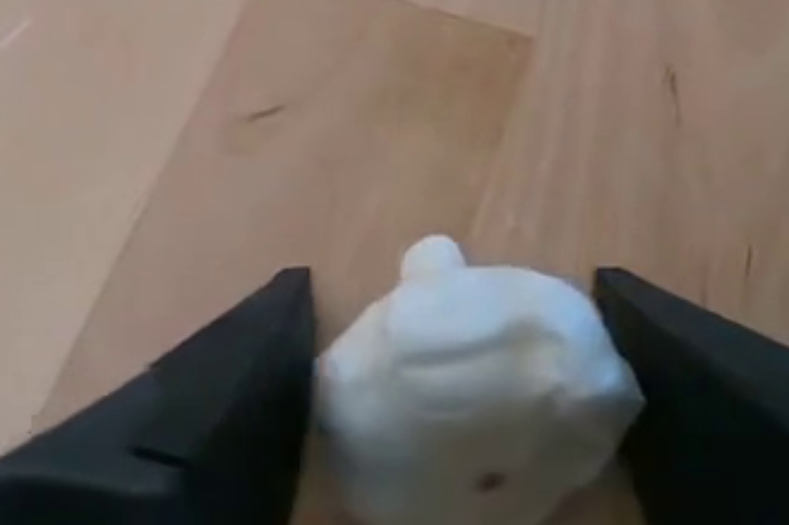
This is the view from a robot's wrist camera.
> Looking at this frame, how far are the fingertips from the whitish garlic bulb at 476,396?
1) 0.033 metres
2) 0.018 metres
1) 0.033 metres
